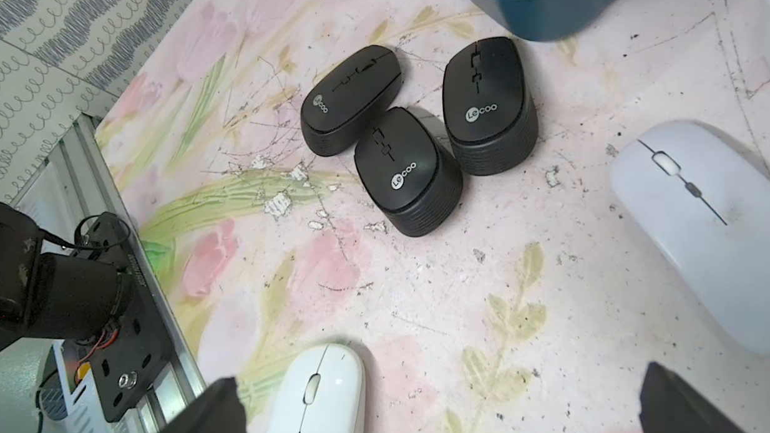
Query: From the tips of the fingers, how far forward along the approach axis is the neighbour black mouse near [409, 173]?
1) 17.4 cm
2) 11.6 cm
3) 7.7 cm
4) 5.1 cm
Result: 1) 17.4 cm
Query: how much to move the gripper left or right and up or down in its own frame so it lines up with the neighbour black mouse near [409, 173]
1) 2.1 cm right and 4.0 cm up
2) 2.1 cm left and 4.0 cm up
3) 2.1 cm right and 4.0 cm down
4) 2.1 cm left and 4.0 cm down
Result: 4) 2.1 cm left and 4.0 cm down
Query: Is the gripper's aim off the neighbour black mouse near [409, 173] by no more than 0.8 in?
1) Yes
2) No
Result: 2) No
